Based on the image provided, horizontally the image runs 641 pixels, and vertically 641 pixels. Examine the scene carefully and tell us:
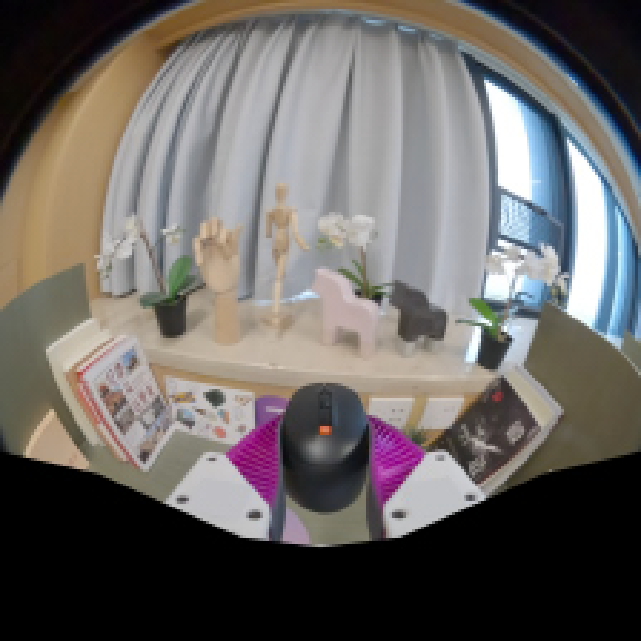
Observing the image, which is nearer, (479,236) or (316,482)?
(316,482)

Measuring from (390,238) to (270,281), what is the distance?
373 millimetres

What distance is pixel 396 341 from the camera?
1.745ft

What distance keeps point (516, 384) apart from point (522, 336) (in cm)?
45.2

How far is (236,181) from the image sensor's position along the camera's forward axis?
59.4 centimetres

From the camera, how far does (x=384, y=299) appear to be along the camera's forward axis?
0.724m

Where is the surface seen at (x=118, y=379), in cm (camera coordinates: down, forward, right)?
(11.5, 35.1, -39.1)

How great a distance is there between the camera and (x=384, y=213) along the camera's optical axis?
26.00 inches

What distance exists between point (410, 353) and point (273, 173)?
1.975 ft

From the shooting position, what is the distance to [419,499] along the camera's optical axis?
6.6 centimetres

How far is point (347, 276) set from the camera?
658mm

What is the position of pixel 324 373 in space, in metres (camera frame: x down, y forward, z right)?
(0.095, 0.439, 0.007)

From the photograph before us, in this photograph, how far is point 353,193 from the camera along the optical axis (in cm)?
69.4

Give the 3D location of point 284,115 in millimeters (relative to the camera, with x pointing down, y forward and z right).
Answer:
(-617, 561, -110)

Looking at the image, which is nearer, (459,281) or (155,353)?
(155,353)

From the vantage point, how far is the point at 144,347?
1.446 ft

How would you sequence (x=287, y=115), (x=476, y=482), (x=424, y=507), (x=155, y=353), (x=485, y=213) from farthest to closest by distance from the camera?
(x=485, y=213)
(x=287, y=115)
(x=155, y=353)
(x=476, y=482)
(x=424, y=507)

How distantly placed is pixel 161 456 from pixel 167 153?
0.837 metres

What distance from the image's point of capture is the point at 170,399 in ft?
1.555

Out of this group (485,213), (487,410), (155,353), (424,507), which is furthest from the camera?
(485,213)

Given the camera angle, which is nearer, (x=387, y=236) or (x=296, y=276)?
(x=387, y=236)

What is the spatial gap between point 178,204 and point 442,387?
854mm

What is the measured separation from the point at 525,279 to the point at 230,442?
1.395 metres
